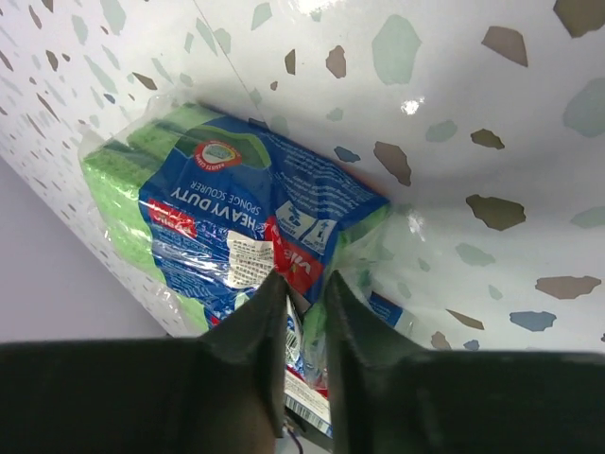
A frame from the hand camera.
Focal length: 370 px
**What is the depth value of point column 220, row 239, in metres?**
~0.14 metres

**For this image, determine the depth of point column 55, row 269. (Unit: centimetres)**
~64 centimetres

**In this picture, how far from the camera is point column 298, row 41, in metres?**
~0.13 metres

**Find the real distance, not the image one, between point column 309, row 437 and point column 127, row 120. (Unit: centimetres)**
~52 centimetres

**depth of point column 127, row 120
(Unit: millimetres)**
~248 millimetres

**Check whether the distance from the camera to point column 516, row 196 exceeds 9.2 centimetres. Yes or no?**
yes

